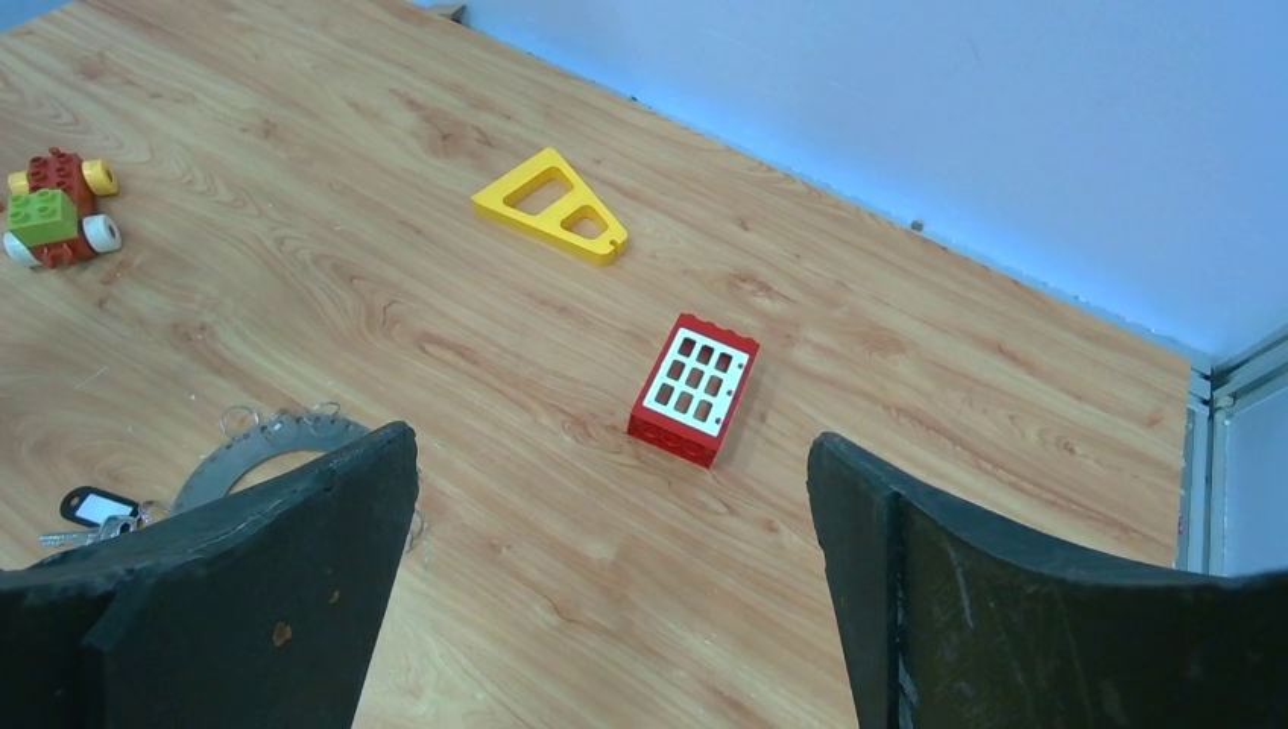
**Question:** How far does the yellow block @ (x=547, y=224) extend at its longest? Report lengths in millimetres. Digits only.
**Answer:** 116

